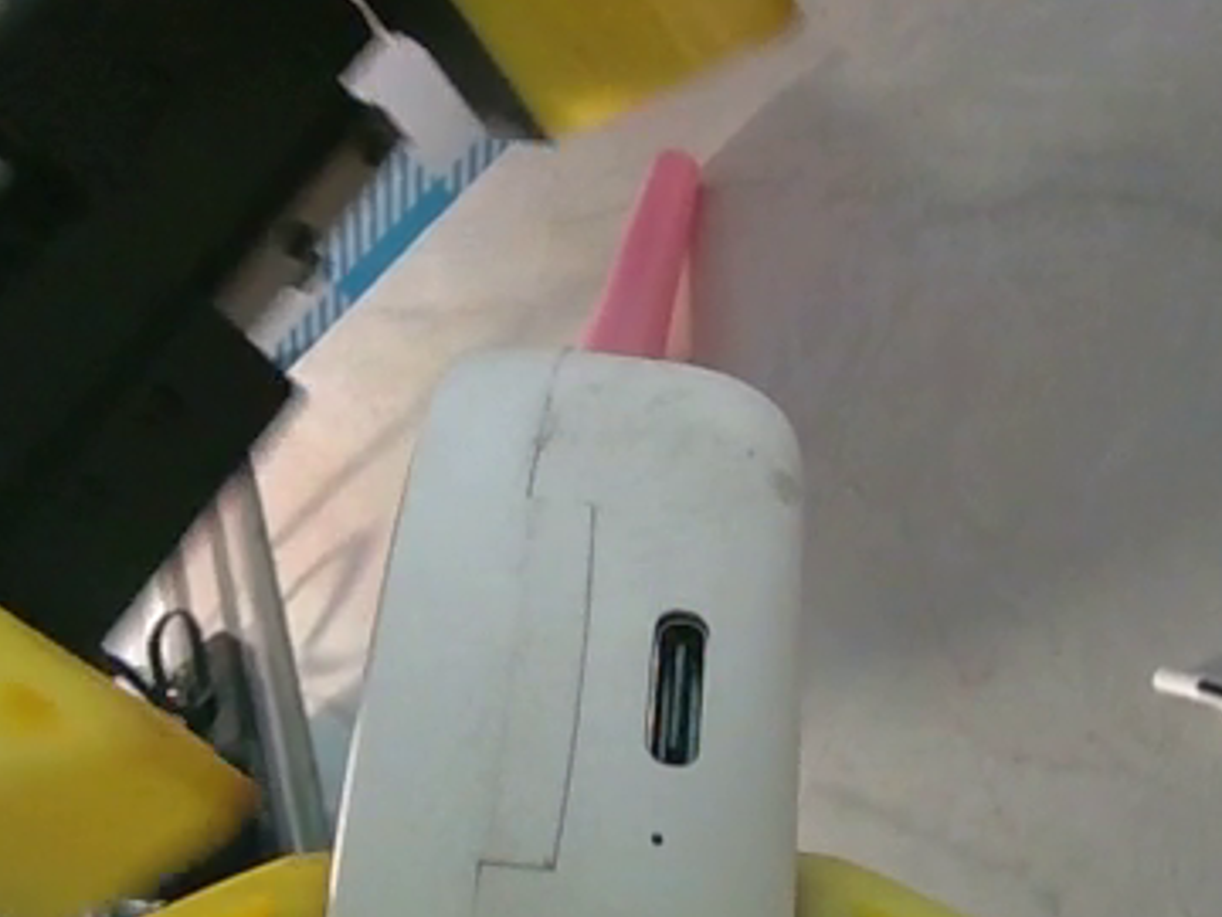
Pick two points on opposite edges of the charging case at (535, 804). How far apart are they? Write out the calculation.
Actual size ≈ 2.4 cm
Opposite edges: (345, 799), (796, 811)
Apparent size = √((796 - 345)² + (811 - 799)²) = 451 px
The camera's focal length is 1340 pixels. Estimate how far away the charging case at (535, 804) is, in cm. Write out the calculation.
Depth = focal length × actual size / apparent size = 1340 × 2.4 / 451 = 7.1 cm
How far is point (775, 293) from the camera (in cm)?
48.8
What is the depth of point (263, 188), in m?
0.197
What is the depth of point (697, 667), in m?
0.075
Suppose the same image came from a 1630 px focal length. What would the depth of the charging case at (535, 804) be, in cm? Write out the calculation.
Depth = focal length × actual size / apparent size = 1630 × 2.4 / 451 = 8.7 cm
